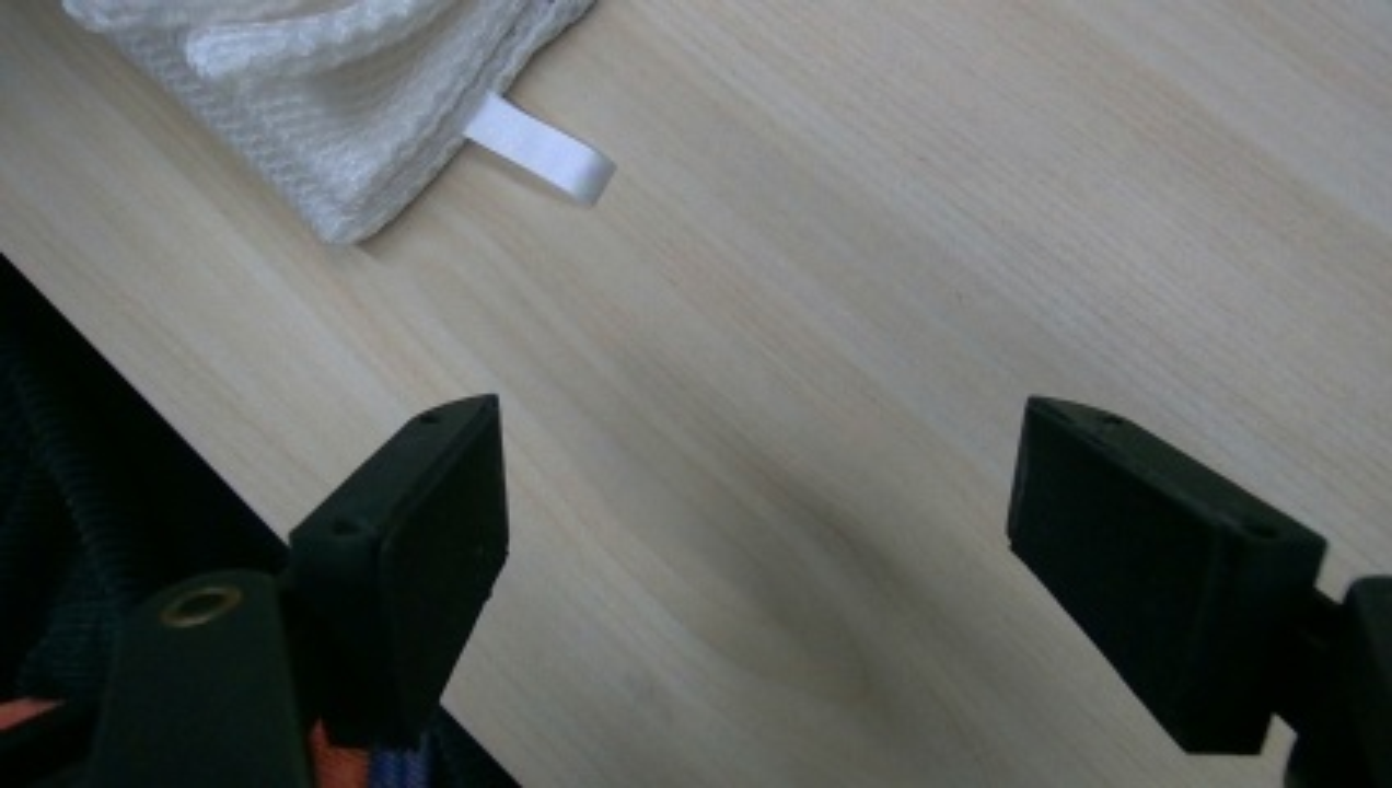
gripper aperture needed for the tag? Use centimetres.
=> 1.1
